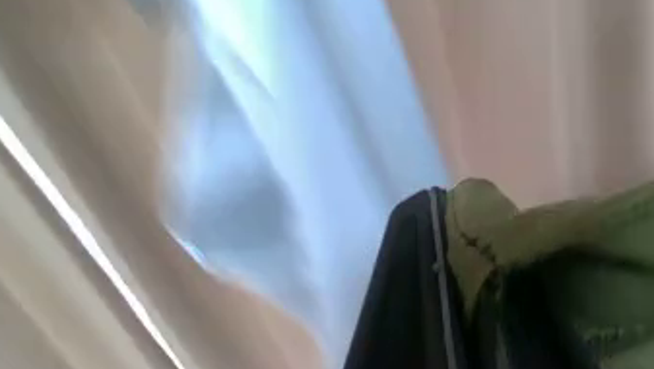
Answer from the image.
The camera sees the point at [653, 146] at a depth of 91.2 cm.
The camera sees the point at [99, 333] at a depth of 80.0 cm.
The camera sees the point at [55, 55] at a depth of 63.5 cm.
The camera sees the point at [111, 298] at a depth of 76.9 cm.
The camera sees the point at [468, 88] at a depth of 79.0 cm.
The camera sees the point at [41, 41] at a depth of 62.7 cm.
